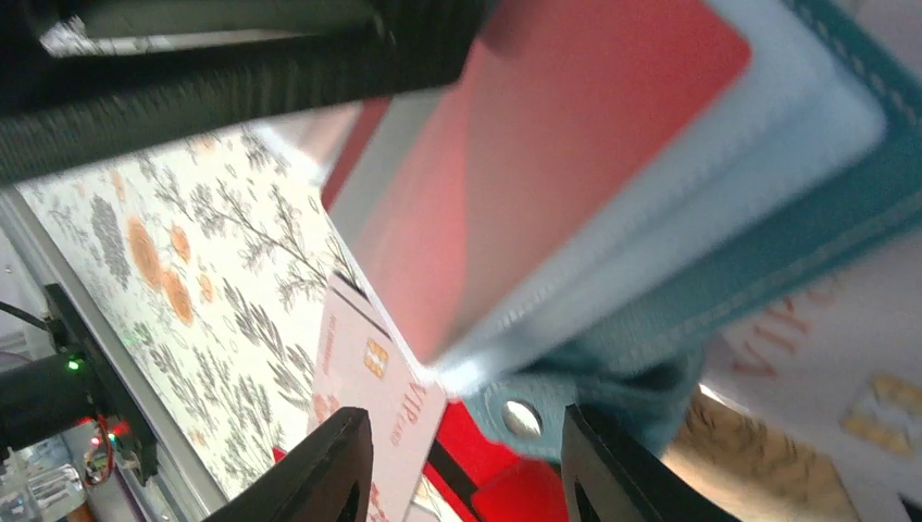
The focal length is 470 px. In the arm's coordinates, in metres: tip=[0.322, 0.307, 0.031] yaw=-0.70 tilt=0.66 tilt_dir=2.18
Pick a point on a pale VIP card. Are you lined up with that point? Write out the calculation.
Pale VIP card: pixel (370, 370)
Spot straight below the gripper: (498, 410)
Gap right in the picture ~ -0.058 m
Gap up in the picture ~ -0.013 m (as if seen from straight overhead; perspective puts the point's pixel above the landing spot)
Picture right, in the arm's axes = (cos(yaw), sin(yaw)) = (cos(-0.70), sin(-0.70)) = (0.765, -0.644)
Picture up, in the arm's axes = (-sin(yaw), cos(yaw)) = (0.644, 0.765)
Move = gap right * picture right + gap up * picture up = -0.058 * (0.765, -0.644) + (-0.013) * (0.644, 0.765) = (-0.053, 0.027) m
New position = tip + move = (0.322, 0.307) + (-0.053, 0.027) = (0.269, 0.334) m
Distance to move = sqrt((-0.053)**2 + 0.027**2) = 0.059 m
Lined up (within 0.02 m)? 0.059 >= 0.02, so no
